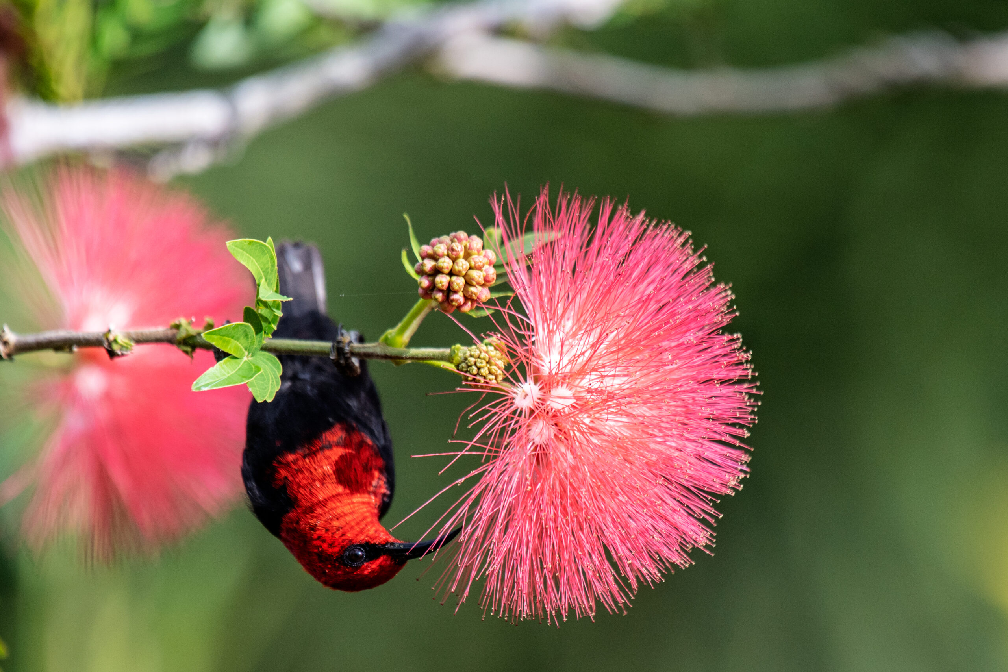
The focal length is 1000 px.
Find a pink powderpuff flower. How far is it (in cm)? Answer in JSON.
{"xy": [600, 417], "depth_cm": 25.5}
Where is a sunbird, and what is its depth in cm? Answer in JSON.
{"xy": [324, 448], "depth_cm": 26.8}
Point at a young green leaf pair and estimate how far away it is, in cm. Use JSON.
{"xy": [249, 328], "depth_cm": 23.0}
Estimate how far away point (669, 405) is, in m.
0.252
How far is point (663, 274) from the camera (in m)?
0.250
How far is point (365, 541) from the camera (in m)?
0.259
